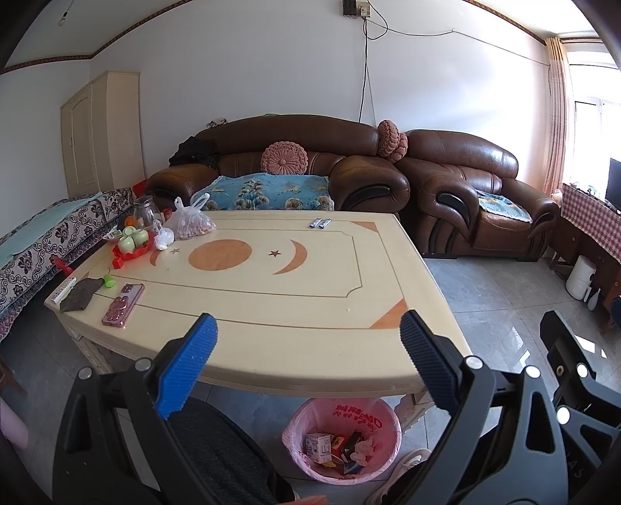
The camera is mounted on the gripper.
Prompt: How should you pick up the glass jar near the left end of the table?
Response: Gently, keeping it upright

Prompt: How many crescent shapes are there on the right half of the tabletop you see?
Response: One

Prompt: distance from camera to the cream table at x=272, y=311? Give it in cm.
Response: 50.8cm.

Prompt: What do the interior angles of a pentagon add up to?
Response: 540 degrees

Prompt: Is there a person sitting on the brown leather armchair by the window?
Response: No, it's unoccupied

